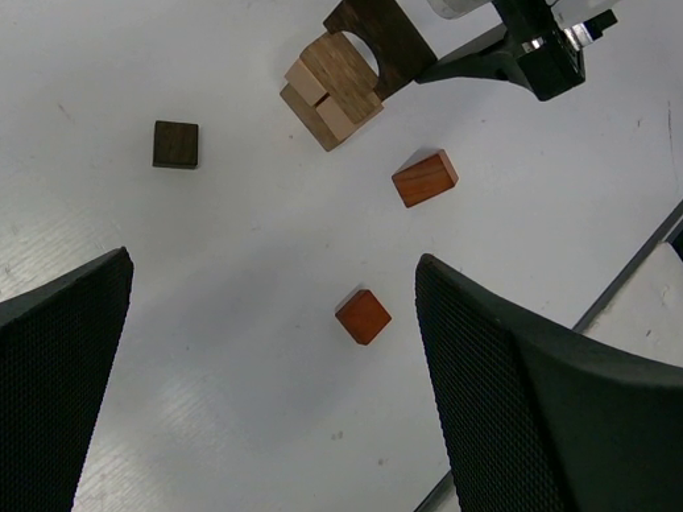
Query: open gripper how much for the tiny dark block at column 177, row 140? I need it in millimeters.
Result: Approximately 29 millimeters.
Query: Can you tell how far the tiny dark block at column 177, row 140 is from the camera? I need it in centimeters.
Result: Approximately 35.7 centimeters.
